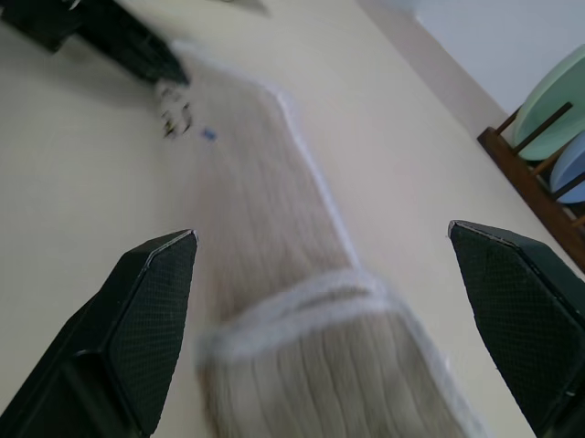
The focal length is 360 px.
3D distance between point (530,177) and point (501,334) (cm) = 42.4
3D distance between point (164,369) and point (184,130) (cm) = 18.2
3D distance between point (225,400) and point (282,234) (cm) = 9.4
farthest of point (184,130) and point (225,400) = point (184,130)
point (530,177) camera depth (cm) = 42.1
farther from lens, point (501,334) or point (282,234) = point (282,234)
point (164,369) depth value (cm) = 7.6
